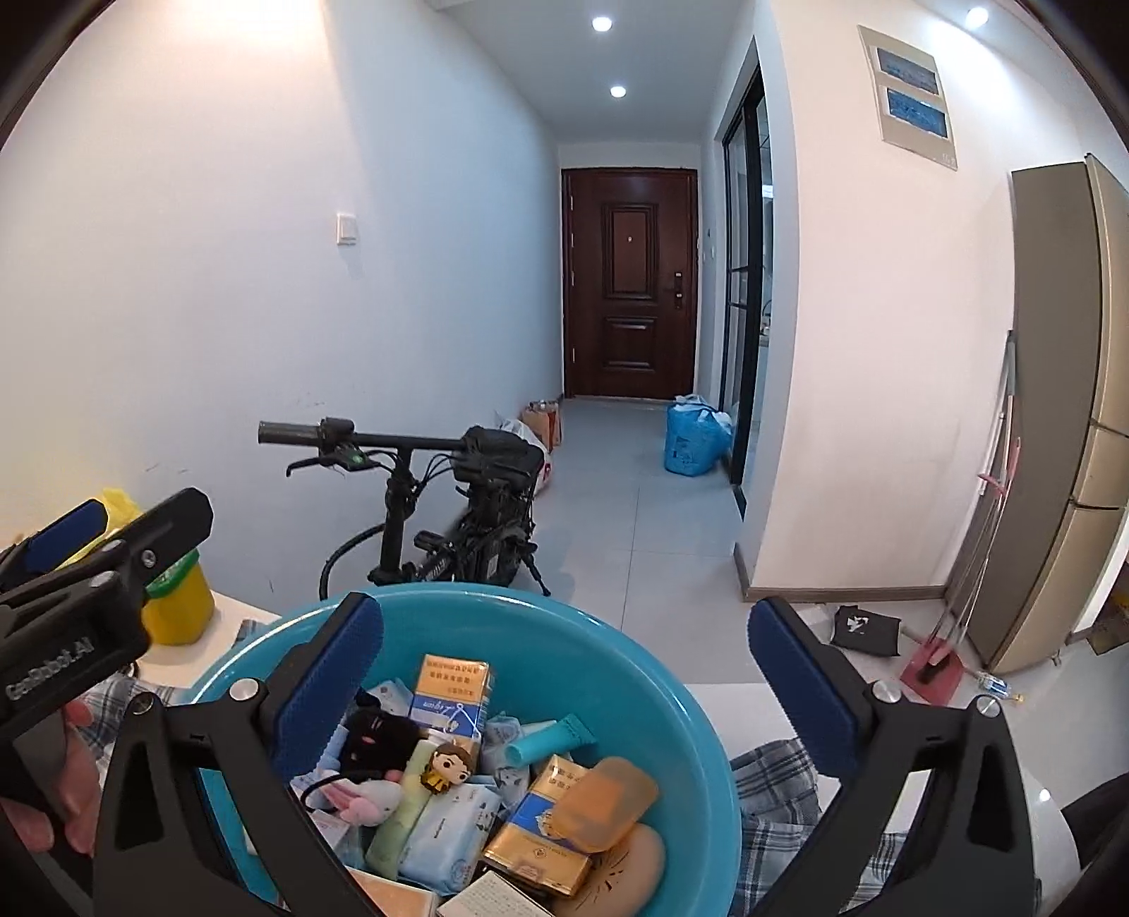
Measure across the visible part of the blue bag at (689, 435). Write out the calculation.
Real span ≈ 39.0 cm
Edges: (666, 434), (732, 438)
Span in pixels = √((732 − 666)² + (438 − 434)²) = 66 px
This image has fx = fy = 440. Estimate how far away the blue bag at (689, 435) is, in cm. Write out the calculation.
Distance from the camera = focal length × real span / span in pixels = 440 × 39.0 / 66 = 260.0 cm
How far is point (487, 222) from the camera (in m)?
1.929
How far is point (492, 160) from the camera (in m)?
1.834
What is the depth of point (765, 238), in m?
1.780
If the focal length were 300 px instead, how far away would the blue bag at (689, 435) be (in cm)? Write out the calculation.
Distance from the camera = focal length × real span / span in pixels = 300 × 39.0 / 66 = 177.3 cm
